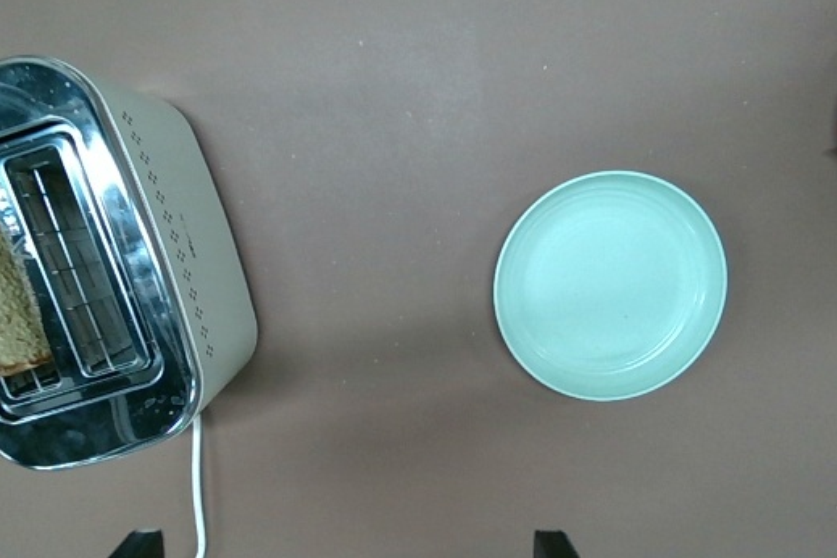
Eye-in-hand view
Q1. Turning the image 90 degrees counterclockwise, in which half would the toaster land, top or bottom?
A1. Bottom

Q2. If the gripper moved right, as seen from its wrist camera, would that carry it toward the toaster?
A2. No

